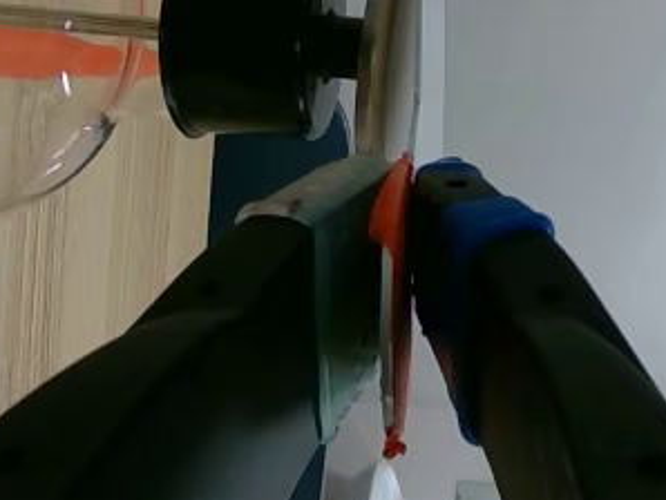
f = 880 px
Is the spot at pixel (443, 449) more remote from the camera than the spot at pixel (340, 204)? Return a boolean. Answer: True
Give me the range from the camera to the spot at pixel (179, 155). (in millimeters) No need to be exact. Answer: 509 mm.
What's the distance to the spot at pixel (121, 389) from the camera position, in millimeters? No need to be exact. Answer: 74 mm.
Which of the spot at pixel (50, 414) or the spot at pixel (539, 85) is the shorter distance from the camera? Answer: The spot at pixel (50, 414).
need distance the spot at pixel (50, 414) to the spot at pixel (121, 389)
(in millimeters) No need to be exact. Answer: 5 mm.
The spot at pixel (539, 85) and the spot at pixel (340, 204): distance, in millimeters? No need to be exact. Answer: 1311 mm.
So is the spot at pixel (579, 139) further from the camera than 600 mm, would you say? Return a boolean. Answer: True
